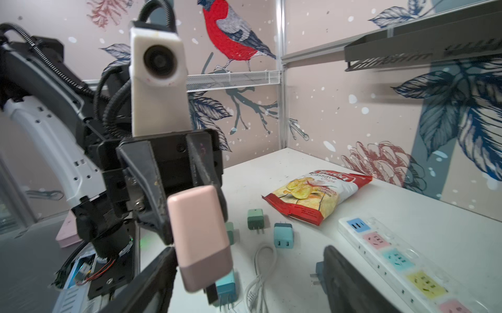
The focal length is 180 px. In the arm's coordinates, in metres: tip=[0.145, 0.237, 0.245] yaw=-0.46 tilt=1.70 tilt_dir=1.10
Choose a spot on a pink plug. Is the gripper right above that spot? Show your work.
Pink plug: pixel (200, 238)
Going straight down, the gripper lands: below the image
Offset right in the image ~ -0.022 m
Offset up in the image ~ -0.003 m
Image right, in the arm's axes = (cos(yaw), sin(yaw)) = (cos(-0.46), sin(-0.46)) = (0.896, -0.444)
Image up, in the arm's axes = (-sin(yaw), cos(yaw)) = (0.444, 0.896)
Move = offset right * image right + offset up * image up = -0.022 * (0.896, -0.444) + (-0.003) * (0.444, 0.896) = (-0.021, 0.007) m
New position = tip + move = (0.145, 0.237) + (-0.021, 0.007) = (0.124, 0.244) m
Distance to move = sqrt((-0.021)**2 + 0.007**2) = 0.022 m
Lined up (within 0.02 m)? 0.022 >= 0.02, so no
